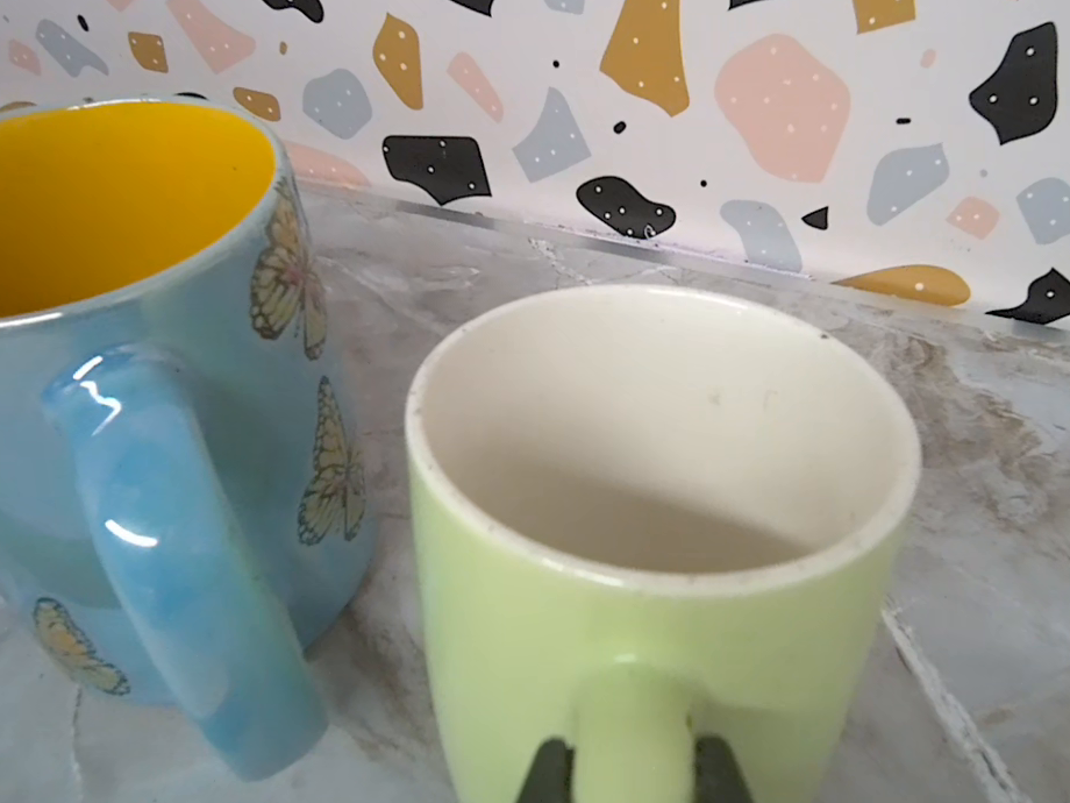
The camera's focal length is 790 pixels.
Question: what length is the handle near (x=212, y=622)
(in cm)
Answer: 8

